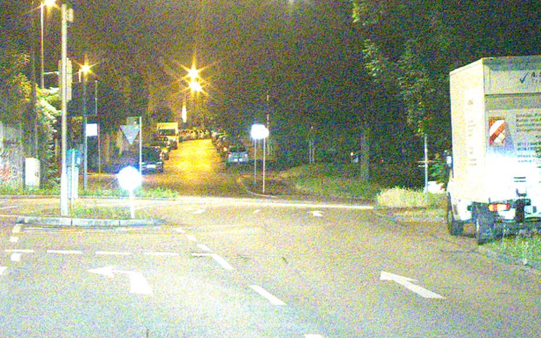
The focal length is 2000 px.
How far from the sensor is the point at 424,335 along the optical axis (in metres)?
17.2

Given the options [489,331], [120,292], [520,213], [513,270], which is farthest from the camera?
[520,213]

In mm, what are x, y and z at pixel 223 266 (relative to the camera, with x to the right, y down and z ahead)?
(-625, 1281, 26483)

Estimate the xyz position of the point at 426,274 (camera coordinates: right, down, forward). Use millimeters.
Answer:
(2027, 1364, 26062)

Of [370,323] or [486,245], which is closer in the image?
[370,323]

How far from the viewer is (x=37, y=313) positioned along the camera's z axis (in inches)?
727

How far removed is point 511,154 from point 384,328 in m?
14.4

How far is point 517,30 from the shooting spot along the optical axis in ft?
140

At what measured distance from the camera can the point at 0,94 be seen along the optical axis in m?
73.6

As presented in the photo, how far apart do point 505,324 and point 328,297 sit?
3.46 m

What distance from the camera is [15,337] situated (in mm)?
16288

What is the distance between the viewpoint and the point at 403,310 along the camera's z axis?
1961 centimetres

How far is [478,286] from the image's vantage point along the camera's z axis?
23.4 metres

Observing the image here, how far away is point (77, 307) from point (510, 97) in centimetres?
1377

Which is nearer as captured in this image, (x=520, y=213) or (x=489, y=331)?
(x=489, y=331)

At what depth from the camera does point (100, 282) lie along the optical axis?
22683 mm

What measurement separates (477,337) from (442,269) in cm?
1009

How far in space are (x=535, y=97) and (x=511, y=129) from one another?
0.62 metres

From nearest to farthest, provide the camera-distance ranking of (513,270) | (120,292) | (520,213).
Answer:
(120,292), (513,270), (520,213)

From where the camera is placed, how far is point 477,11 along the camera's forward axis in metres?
42.9

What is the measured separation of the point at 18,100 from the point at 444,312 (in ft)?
184

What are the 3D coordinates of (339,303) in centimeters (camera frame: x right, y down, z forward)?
(70, 137, 2040)

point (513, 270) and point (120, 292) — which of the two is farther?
point (513, 270)
